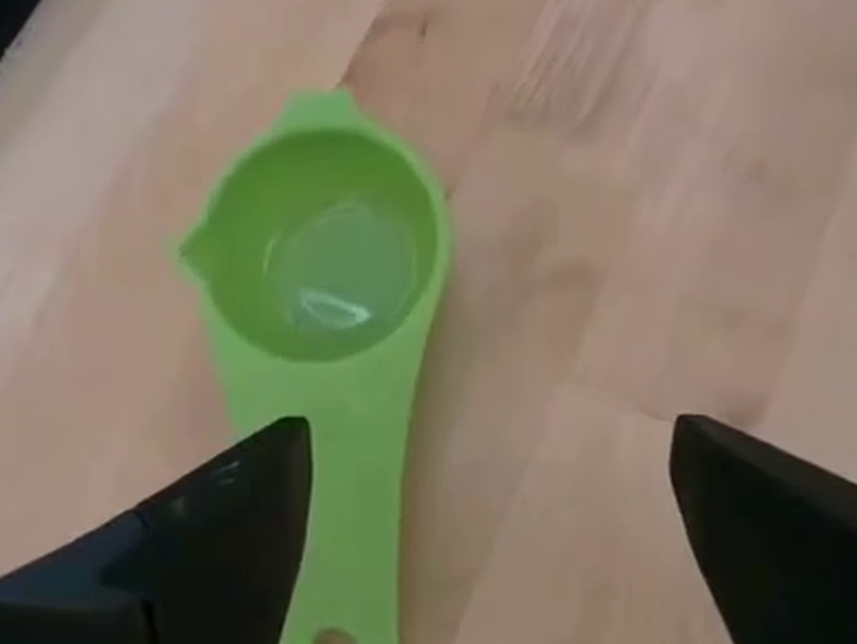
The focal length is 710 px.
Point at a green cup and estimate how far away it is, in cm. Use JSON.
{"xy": [317, 249], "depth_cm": 17.5}
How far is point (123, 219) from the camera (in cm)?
20.4
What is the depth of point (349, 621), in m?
0.156
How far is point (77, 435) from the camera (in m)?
0.185
